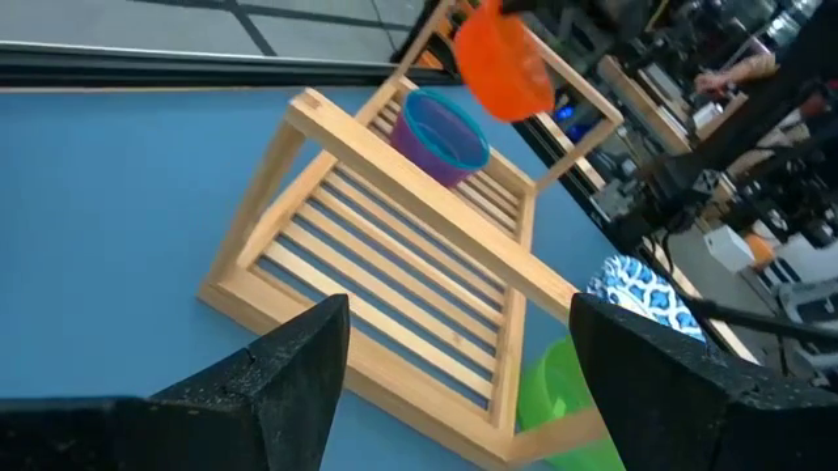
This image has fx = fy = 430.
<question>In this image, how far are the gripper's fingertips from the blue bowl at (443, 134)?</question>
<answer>0.413 m</answer>
